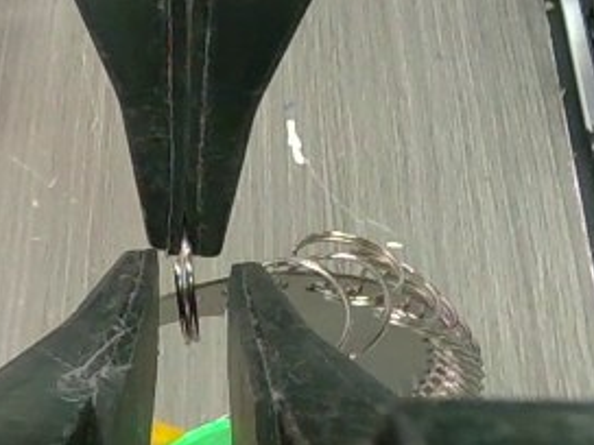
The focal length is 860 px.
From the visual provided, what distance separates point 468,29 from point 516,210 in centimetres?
12.0

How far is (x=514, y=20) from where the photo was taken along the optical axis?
0.506 metres

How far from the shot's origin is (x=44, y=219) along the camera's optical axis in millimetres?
546

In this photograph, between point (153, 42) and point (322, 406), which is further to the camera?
point (153, 42)

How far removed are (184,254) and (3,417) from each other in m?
0.078

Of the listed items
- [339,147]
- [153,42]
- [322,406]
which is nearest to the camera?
[322,406]

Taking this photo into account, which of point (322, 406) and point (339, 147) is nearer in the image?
point (322, 406)

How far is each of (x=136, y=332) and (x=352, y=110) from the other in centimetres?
41.7

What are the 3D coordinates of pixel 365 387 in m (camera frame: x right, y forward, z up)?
(0.007, 0.092, -0.017)

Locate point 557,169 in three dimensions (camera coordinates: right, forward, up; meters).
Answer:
(0.135, 0.463, 0.029)

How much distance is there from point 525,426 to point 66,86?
1.920 ft

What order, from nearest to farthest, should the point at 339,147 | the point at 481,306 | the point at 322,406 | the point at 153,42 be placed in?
the point at 322,406, the point at 153,42, the point at 481,306, the point at 339,147

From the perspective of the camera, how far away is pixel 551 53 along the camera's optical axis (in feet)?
1.610

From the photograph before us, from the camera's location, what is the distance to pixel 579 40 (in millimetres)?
488

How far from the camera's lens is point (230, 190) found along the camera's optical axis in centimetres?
13.7

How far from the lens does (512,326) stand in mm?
438

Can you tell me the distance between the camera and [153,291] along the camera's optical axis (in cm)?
12.6

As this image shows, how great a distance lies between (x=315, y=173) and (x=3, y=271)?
21.2 cm

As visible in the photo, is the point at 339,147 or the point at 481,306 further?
the point at 339,147

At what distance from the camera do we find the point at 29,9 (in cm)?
62.8

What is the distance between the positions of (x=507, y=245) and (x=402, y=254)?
0.053 metres

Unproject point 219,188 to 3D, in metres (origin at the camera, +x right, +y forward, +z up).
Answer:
(-0.013, 0.136, 0.005)

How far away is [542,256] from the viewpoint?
0.448 meters
